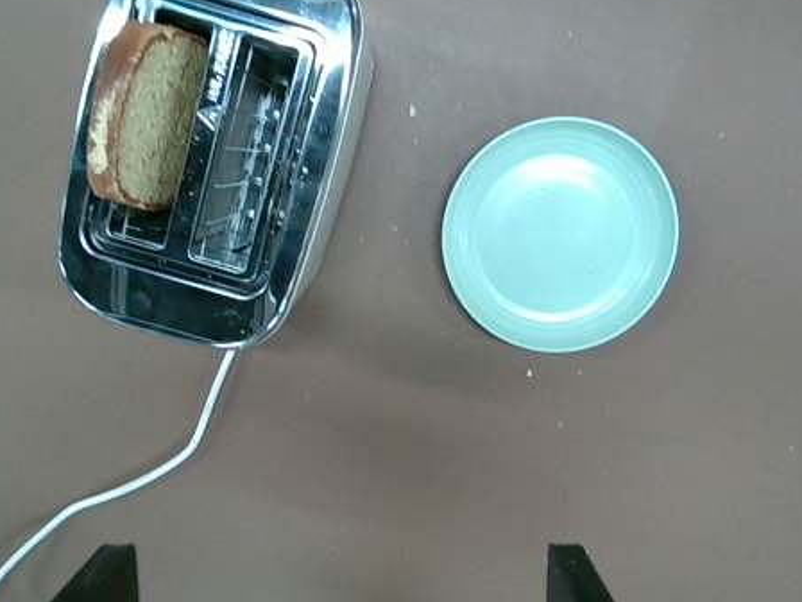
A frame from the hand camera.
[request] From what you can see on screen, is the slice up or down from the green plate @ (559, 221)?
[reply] up
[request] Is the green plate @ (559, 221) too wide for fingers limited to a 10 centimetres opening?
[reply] yes
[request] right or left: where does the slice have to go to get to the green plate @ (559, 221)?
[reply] right
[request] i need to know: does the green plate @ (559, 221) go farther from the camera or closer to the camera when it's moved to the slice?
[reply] closer
